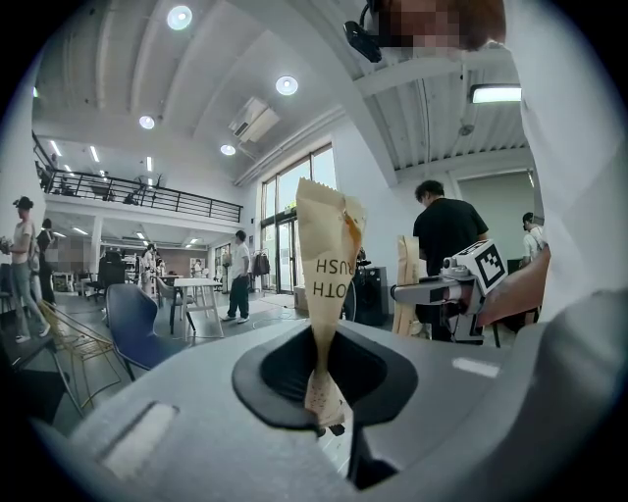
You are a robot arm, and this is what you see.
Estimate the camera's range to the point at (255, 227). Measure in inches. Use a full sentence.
The estimated depth of the point at (255, 227) from the camera is 212.1 inches.
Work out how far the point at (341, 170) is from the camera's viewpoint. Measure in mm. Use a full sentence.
The point at (341, 170) is at a depth of 3314 millimetres.
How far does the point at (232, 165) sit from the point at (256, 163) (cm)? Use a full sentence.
The segment joining the point at (256, 163) and the point at (232, 165) has a length of 174.0 centimetres.
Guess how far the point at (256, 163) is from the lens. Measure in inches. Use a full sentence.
The point at (256, 163) is at a depth of 194.8 inches.
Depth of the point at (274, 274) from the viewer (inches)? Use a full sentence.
Looking through the camera, the point at (274, 274) is about 194.4 inches away.
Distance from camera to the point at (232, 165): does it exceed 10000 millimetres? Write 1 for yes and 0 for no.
0
